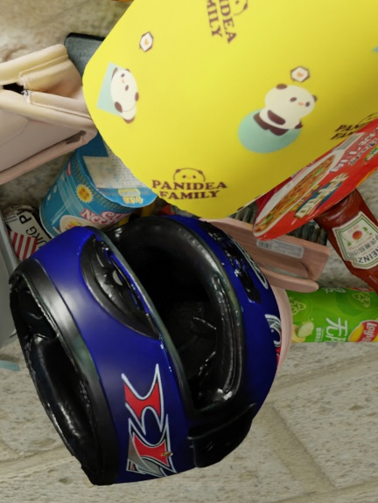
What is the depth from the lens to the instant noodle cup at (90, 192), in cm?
83.2
